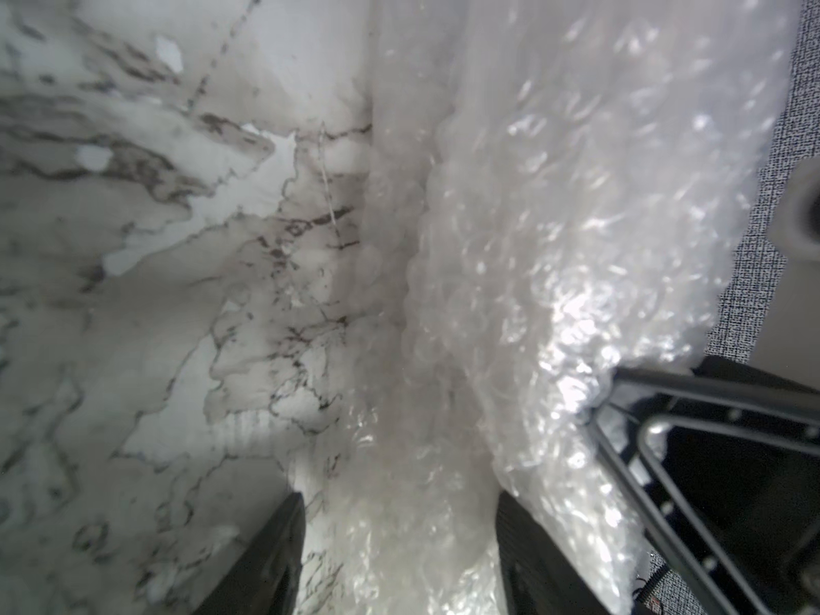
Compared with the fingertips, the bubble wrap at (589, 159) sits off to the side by 0.036 metres to the right.
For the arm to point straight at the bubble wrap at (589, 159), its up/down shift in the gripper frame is 0.083 metres up.
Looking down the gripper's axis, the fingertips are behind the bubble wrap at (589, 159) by 0.006 metres.
